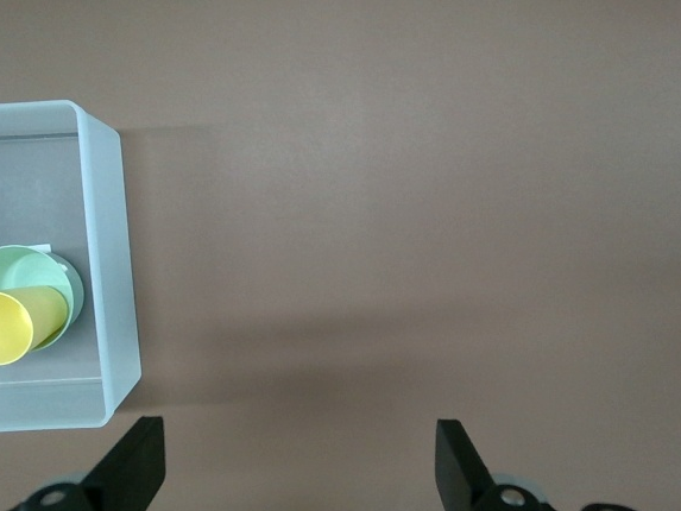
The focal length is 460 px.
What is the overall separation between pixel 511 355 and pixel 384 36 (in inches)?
16.01

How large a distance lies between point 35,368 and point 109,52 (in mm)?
388

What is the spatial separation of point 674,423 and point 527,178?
0.36 m

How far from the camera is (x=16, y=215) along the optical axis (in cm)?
53.1

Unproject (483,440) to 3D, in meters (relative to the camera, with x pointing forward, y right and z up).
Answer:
(0.574, 0.177, -0.230)

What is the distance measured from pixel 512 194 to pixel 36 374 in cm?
61.5

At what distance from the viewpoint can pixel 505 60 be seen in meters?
0.53

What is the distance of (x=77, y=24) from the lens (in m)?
0.51

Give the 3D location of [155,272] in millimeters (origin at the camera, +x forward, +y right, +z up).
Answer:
(543, -221, -21)

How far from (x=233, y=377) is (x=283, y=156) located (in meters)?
0.27

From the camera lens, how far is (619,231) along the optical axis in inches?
21.72

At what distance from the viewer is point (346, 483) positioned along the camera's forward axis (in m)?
0.58

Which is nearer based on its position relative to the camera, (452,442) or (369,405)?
(452,442)

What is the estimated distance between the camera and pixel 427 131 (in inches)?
21.02

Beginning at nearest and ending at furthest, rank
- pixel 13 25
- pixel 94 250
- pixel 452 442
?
pixel 452 442 < pixel 94 250 < pixel 13 25

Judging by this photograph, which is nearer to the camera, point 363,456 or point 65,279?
point 65,279

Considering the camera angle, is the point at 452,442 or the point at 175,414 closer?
the point at 452,442

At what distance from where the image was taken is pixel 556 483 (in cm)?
58.3

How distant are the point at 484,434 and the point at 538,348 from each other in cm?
12.6

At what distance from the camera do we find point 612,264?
556 millimetres

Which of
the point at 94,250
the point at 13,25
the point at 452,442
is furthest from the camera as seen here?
the point at 13,25

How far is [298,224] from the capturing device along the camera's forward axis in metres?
0.54

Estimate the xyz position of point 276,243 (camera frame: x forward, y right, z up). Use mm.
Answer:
(542, -76, 15)
